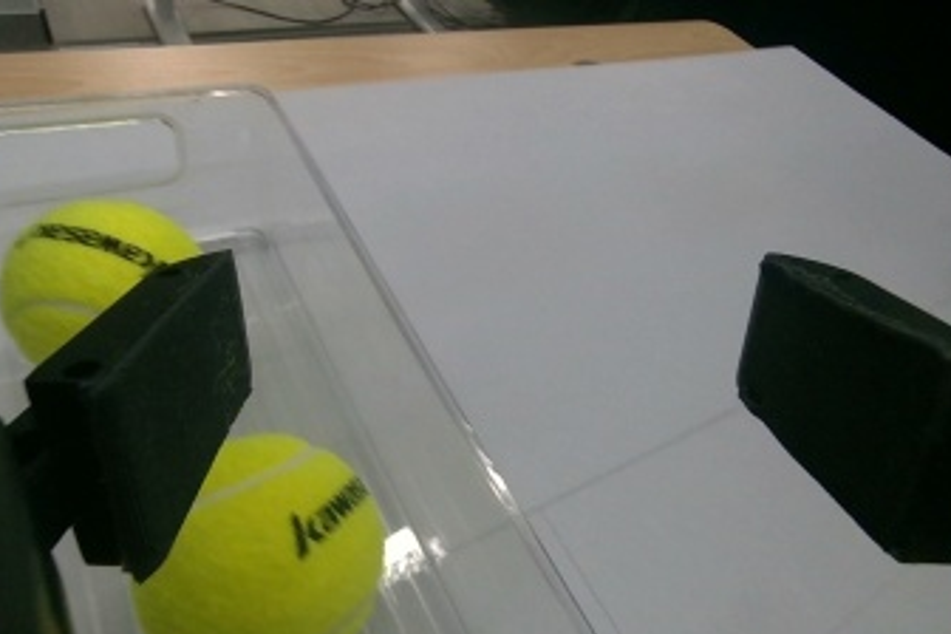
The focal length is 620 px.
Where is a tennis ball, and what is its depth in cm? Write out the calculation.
Location: (100, 241)
Endpoints: (1, 315), (153, 212)
Apparent size = √((153 − 1)² + (315 − 212)²) = 184 px
Actual size ≈ 5.5 cm
Distance = focal length × actual size ÷ apparent size = 620 × 5.5 ÷ 184 = 18.5 cm
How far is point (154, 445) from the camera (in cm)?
7.3
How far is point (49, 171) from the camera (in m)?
0.266
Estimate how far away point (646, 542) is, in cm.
24.1
